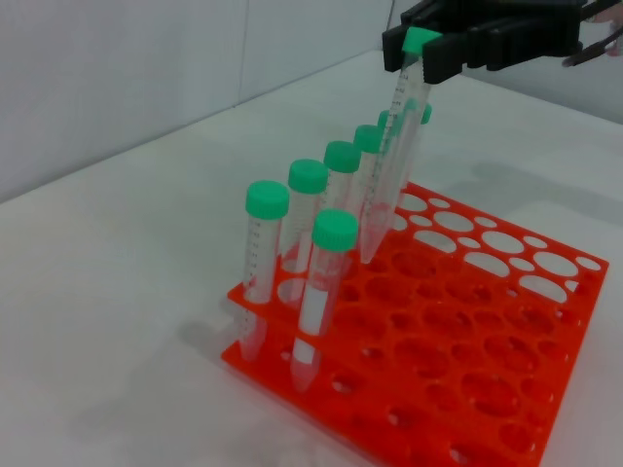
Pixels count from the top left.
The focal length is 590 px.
**Is the spot at 417,398 more in the foreground than the spot at 256,355? Reply YES or NO.**
YES.

**Is the spot at 280,117 more in the foreground than the spot at 586,427? Reply YES or NO.**
NO.

**Is the spot at 119,341 more in the foreground than the spot at 449,388? Reply YES or NO.**
NO.

**From where this photo was taken, how far away is the spot at 151,347? No need to be exact. Answer in a sentence.**
Relative to the camera, the spot at 151,347 sits at a depth of 13 in.

**The spot at 280,117 from the spot at 119,341, distance? No need to be exact. Reply in plain English.**
Straight-line distance, the spot at 280,117 to the spot at 119,341: 15 in.

